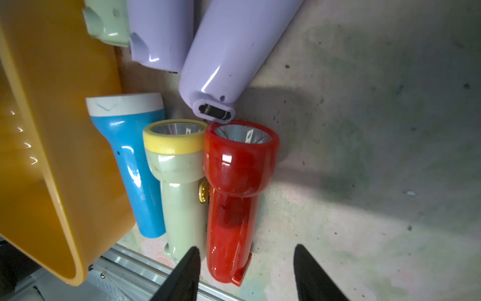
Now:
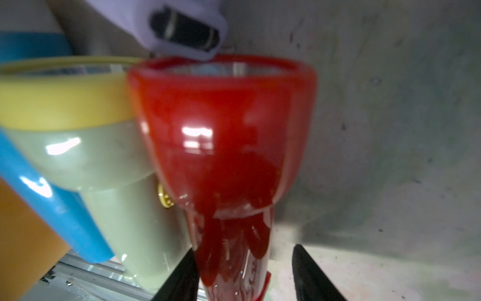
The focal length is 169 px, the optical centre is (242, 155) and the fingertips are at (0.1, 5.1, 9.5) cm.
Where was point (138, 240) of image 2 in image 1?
[183, 218]
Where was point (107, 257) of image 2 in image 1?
[157, 234]
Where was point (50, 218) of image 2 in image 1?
[134, 202]
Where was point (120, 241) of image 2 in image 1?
[174, 217]
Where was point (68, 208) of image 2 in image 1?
[146, 197]
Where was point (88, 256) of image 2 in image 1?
[146, 232]
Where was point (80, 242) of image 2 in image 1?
[144, 221]
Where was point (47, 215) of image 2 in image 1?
[133, 200]
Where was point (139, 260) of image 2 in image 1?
[181, 231]
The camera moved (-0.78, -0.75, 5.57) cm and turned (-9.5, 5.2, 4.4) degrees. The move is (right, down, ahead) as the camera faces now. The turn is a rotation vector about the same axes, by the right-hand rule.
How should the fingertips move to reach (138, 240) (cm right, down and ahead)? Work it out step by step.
Same point in image 1: (183, 218)
Lens distortion: small
With the camera's turn undone = (183, 218) rotated by (9.5, -5.2, -4.4) degrees = (173, 194)
Parallax in y = 194 - 240 = -46 px
Pixels from centre = 194 - 155 = 39 px
Depth = (focal length · move down - pixels from centre · move ahead) / parallax = (169 · (-0.75) - 39 · 5.57) / (-46) = (-126.75 - 217.23) / (-46) = -343.98 / (-46) = 7.5 cm
Right of the camera ≈ -4.6 cm
Down from the camera ≈ 3.5 cm
From the fingertips = (right, down, depth) - fingertips = (-4.6, 3.5, 7.5) - (0.1, 5.1, 9.5) = (-4.7, -1.6, -2.0) cm
If I closed now, would that point be between the fingertips? no
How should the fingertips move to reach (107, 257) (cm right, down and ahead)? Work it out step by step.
Same point in image 1: (157, 234)
Lens distortion: small
With the camera's turn undone = (157, 234) rotated by (9.5, -5.2, -4.4) degrees = (148, 212)
Parallax in y = 212 - 257 = -45 px
Pixels from centre = 212 - 155 = 57 px
Depth = (focal length · move down - pixels from centre · move ahead) / parallax = (169 · (-0.75) - 57 · 5.57) / (-45) = (-126.75 - 317.49) / (-45) = -444.24 / (-45) = 9.9 cm
Right of the camera ≈ -7.9 cm
Down from the camera ≈ 5.6 cm
From the fingertips = (right, down, depth) - fingertips = (-7.9, 5.6, 9.9) - (0.1, 5.1, 9.5) = (-8.0, 0.5, 0.4) cm
If I closed now, would that point be between the fingertips? no
